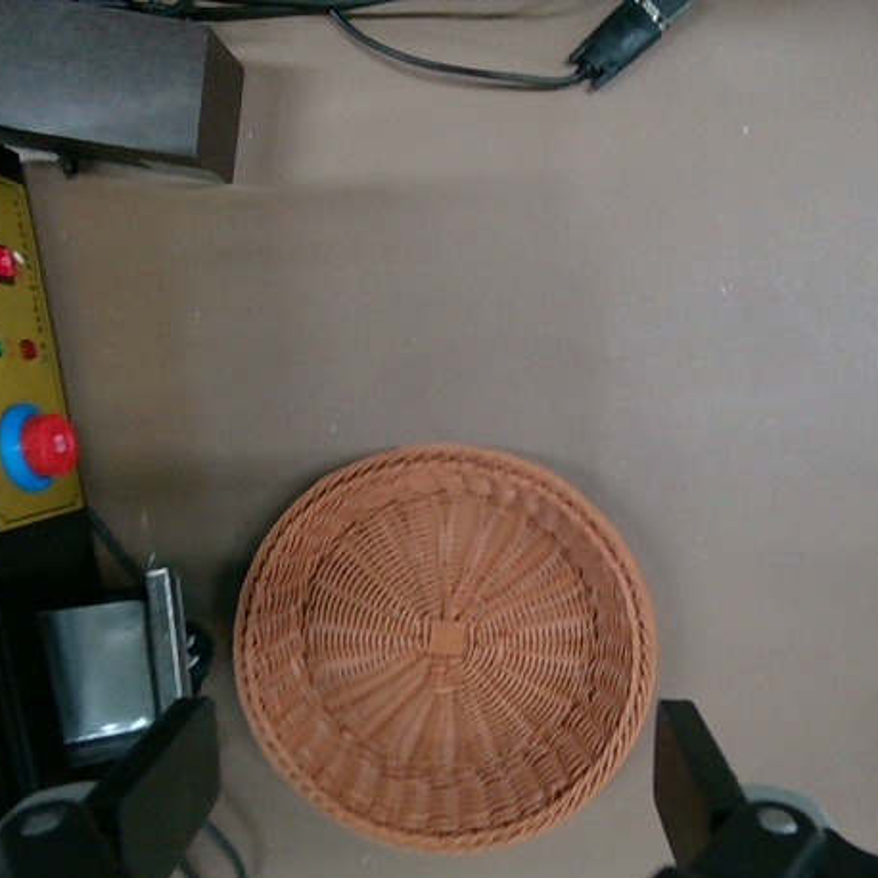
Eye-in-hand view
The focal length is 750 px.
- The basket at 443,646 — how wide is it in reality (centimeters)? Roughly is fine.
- It measures about 29 cm.
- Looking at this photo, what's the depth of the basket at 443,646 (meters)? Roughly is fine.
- Looks like 0.55 m.
